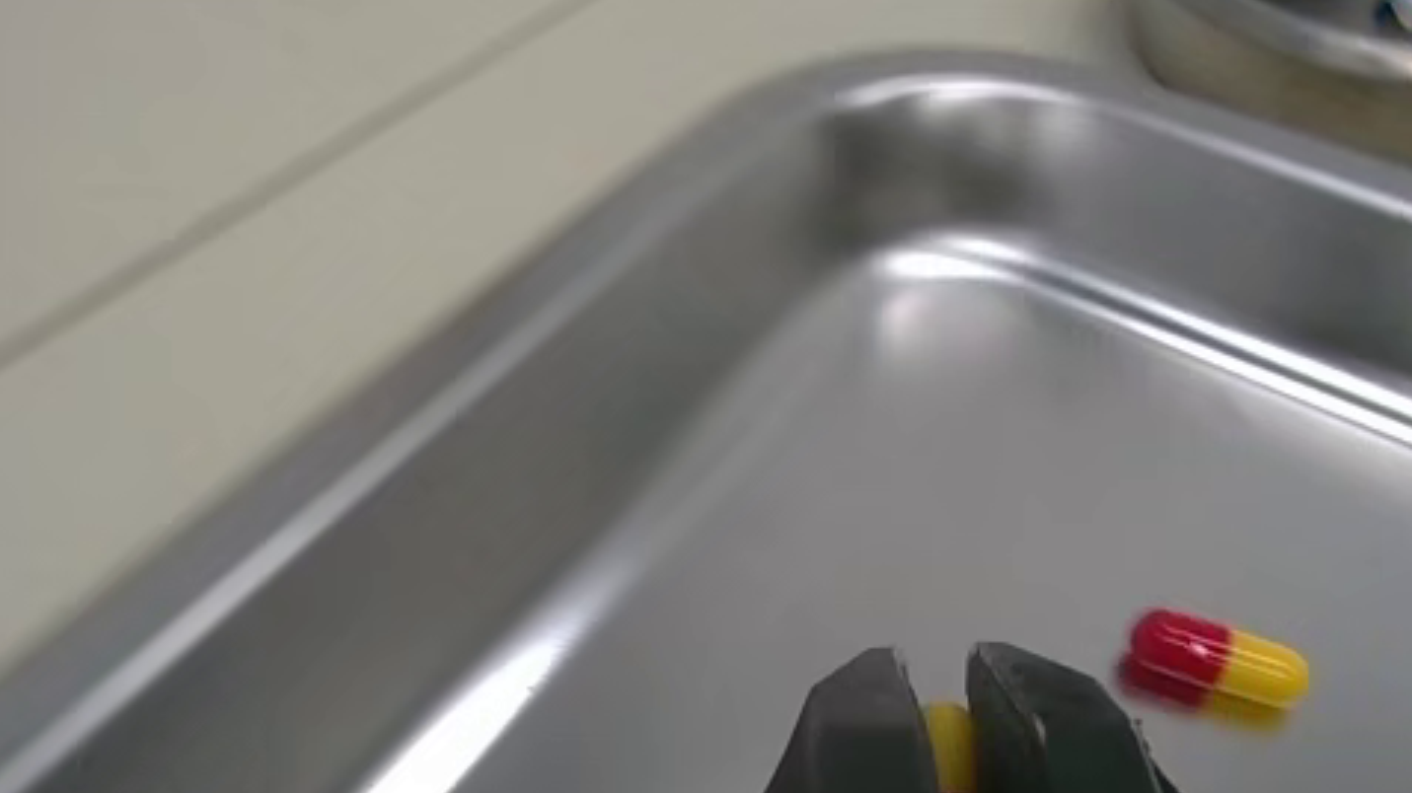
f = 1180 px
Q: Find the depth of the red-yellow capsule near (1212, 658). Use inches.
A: From the lens, the red-yellow capsule near (1212, 658) is about 5.2 inches away.
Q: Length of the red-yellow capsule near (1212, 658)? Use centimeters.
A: From one end to the other, the red-yellow capsule near (1212, 658) is roughly 2.0 centimeters.
